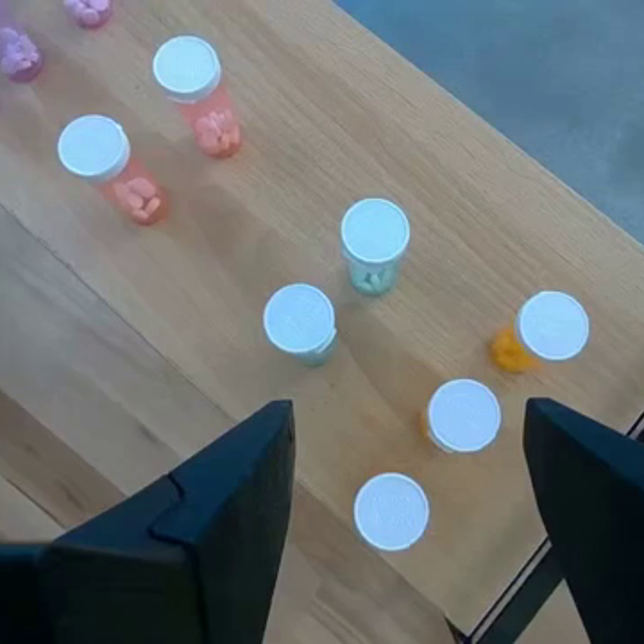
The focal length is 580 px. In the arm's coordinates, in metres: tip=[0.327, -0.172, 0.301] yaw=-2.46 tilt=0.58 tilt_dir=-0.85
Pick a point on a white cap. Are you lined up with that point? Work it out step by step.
White cap: pixel (390, 508)
Going straight down, the gripper lands at: (396, 442)
Error right in the picture ≈ -0.003 m
Error up in the picture ≈ -0.024 m
Picture right, in the arm's axes = (cos(yaw), sin(yaw)) = (cos(-2.46), sin(-2.46)) = (-0.777, -0.630)
Picture up, in the arm's axes = (-sin(yaw), cos(yaw)) = (0.630, -0.777)
Move = error right × picture right + error up × picture up = -0.003 × (-0.777, -0.630) + (-0.024) × (0.630, -0.777) = (-0.013, 0.021) m
Target = tip + move = (0.327, -0.172) + (-0.013, 0.021) = (0.314, -0.151) m
Length of the move = √((-0.013)² + 0.021²) = 0.025 m
Lined up (within 0.02 m)? 0.025 ≥ 0.02, so no
